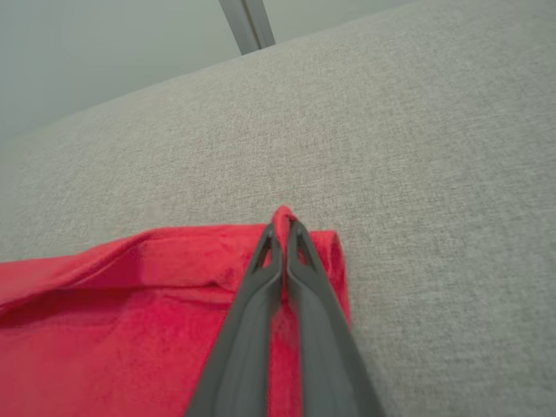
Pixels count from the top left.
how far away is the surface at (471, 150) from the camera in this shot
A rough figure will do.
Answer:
6 inches
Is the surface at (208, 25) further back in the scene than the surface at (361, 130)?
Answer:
Yes
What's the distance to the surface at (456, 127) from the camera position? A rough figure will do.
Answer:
6 inches
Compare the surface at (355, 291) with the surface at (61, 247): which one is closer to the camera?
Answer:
The surface at (355, 291)
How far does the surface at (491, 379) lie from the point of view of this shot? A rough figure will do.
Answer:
4 inches
